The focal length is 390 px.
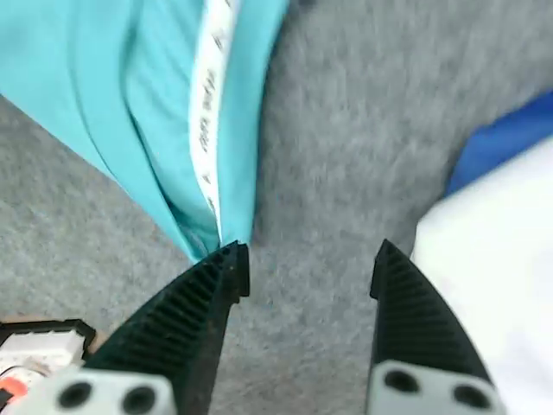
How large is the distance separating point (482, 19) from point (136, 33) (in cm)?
12.7

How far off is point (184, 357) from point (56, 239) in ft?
0.552

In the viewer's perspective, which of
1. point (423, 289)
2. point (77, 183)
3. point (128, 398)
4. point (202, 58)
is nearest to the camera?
point (128, 398)

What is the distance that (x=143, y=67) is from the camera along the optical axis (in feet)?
0.508

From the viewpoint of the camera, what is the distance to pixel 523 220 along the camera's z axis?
0.134m

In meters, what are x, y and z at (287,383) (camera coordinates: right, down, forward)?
(0.010, 0.121, 0.263)

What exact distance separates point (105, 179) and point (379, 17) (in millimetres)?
144

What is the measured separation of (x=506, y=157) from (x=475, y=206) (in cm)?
2.1

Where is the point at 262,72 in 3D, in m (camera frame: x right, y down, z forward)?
(-0.004, -0.049, 0.147)

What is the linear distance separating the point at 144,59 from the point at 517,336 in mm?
187

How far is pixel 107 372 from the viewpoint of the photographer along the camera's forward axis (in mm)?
79

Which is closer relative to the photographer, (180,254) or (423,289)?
(423,289)

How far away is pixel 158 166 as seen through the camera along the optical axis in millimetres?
175

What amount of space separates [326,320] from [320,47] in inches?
5.92

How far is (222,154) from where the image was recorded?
157 mm

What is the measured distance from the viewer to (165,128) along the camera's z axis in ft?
0.543

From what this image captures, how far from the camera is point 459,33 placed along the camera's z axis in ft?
0.477

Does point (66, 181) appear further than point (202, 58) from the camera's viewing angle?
Yes

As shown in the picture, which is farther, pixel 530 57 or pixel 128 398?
pixel 530 57

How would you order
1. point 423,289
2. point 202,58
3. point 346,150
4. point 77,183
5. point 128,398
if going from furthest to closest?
point 77,183 → point 346,150 → point 202,58 → point 423,289 → point 128,398

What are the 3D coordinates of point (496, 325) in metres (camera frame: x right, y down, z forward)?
(0.091, 0.050, 0.159)

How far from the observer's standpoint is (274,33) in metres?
0.141

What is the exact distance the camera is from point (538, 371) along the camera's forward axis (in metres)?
0.169
